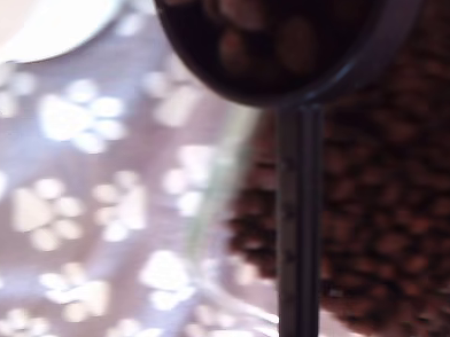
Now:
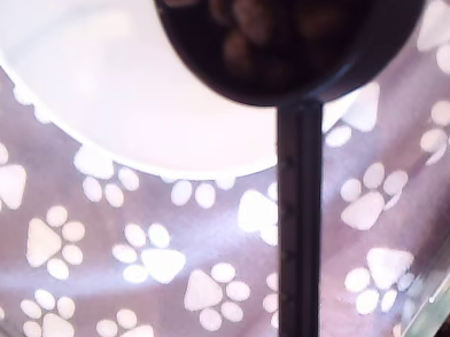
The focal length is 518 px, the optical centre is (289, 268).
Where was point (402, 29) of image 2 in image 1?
on the gripper
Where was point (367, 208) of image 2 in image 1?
[180, 101]
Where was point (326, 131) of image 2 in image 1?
[118, 16]
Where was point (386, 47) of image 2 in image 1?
on the gripper
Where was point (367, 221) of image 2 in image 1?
[182, 117]
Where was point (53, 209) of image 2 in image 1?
out of view
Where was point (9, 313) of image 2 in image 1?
out of view
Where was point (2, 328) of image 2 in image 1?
out of view
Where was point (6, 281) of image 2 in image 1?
out of view
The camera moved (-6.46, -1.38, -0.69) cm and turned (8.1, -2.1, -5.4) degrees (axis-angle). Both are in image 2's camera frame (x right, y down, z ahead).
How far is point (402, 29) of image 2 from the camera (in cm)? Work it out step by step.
Same point in image 1: it moves with the camera, so can't triangulate
Depth by eye ≈ 8.4 cm
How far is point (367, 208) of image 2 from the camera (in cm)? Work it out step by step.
Same point in image 1: (180, 101)
Lens distortion: small
Corrected for the turn = (180, 101) rotated by (-8.1, 2.1, 5.4) degrees = (215, 171)
Parallax in x = 215 - 367 = -152 px
Pixels from centre = 215 - 289 = -74 px
Depth = (focal length * move right - pixels from centre * move ahead) / parallax = (518 * (-6.46) - (-74) * (-0.69)) / (-152) = (-3346.28 - 51.06) / (-152) = -3397.34 / (-152) = 22.4 cm
